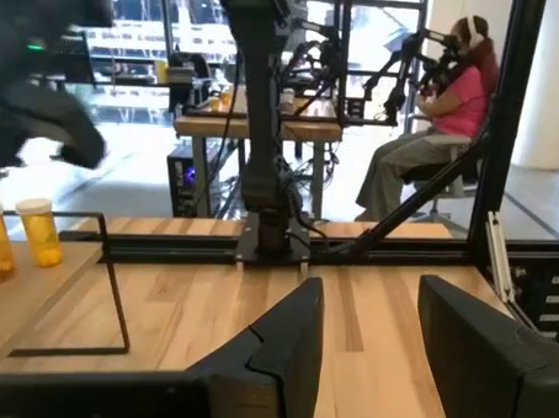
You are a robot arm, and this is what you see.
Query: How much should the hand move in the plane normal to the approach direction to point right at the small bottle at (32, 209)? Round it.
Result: left 28 centimeters, down 5 centimeters
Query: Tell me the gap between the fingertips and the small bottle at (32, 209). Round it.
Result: roughly 37 centimeters
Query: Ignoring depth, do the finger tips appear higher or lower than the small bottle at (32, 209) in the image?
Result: lower
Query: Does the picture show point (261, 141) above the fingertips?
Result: yes
